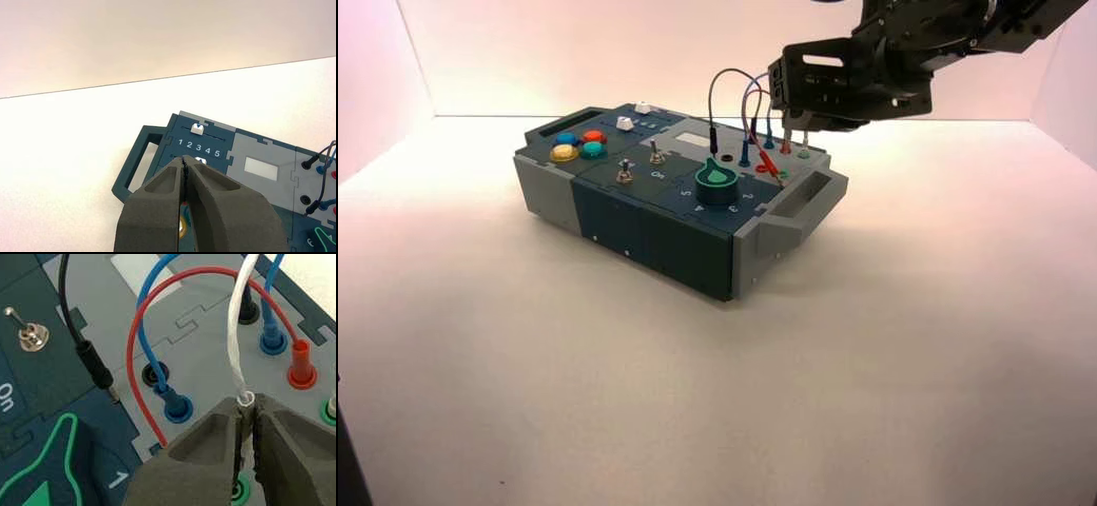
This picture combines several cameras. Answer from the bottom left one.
The spot at <321, 284> is more remote from the camera than the spot at <223, 390> by 0.11 m.
A straight line from the spot at <321, 284> to the spot at <1, 461> would be 0.24 m long.
The z-distance from the camera to the spot at <24, 361> is 0.25 m.
By my estimate, the spot at <157, 493> is 0.08 m from the camera.
The vector from the spot at <222, 281> to the spot at <112, 331> has a length of 0.07 m.
The spot at <1, 461> has a depth from the camera of 0.23 m.
The distance between the lens and the spot at <112, 331> is 0.24 m.
The vector from the spot at <24, 361> to the spot at <223, 390> has a length of 0.11 m.
